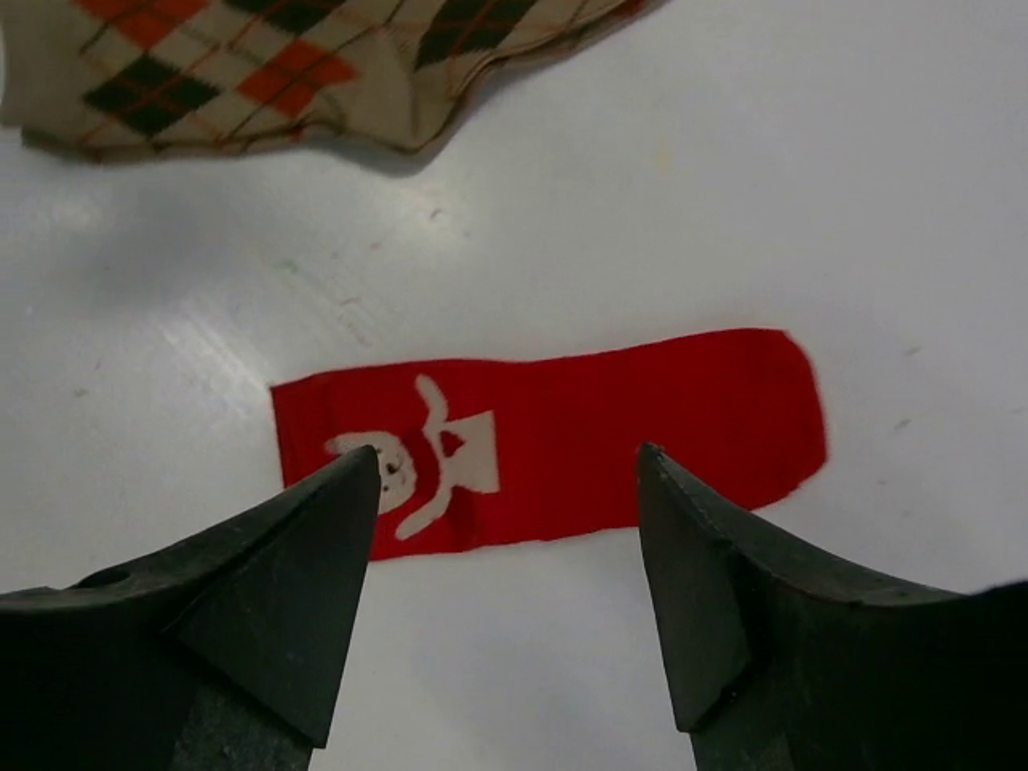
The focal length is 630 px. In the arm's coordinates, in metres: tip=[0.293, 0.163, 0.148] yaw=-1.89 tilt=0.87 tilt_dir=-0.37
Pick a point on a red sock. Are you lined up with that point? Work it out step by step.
Red sock: pixel (498, 450)
Spot straight below the gripper: (500, 423)
Gap right in the image ≈ -0.001 m
Gap up in the image ≈ -0.012 m
Image right, in the arm's axes = (cos(yaw), sin(yaw)) = (cos(-1.89), sin(-1.89)) = (-0.314, -0.949)
Image up, in the arm's axes = (-sin(yaw), cos(yaw)) = (0.949, -0.314)
Move = gap right × image right + gap up × image up = -0.001 × (-0.314, -0.949) + (-0.012) × (0.949, -0.314) = (-0.011, 0.005) m
Target = tip + move = (0.293, 0.163) + (-0.011, 0.005) = (0.282, 0.168) m
Distance to move = √((-0.011)² + 0.005²) = 0.012 m
Lined up (within 0.02 m)? 0.012 < 0.02, so yes
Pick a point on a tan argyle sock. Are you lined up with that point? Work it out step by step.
Tan argyle sock: pixel (113, 79)
Spot straight below the gripper: (500, 423)
Gap right in the image ≈ -0.164 m
Gap up in the image ≈ 0.146 m
Image right, in the arm's axes = (cos(yaw), sin(yaw)) = (cos(-1.89), sin(-1.89)) = (-0.314, -0.949)
Image up, in the arm's axes = (-sin(yaw), cos(yaw)) = (0.949, -0.314)
Move = gap right × image right + gap up × image up = -0.164 × (-0.314, -0.949) + 0.146 × (0.949, -0.314) = (0.190, 0.110) m
Target = tip + move = (0.293, 0.163) + (0.190, 0.110) = (0.483, 0.273) m
Distance to move = √(0.190² + 0.110²) = 0.220 m
Lined up (within 0.02 m)? 0.220 ≥ 0.02, so no
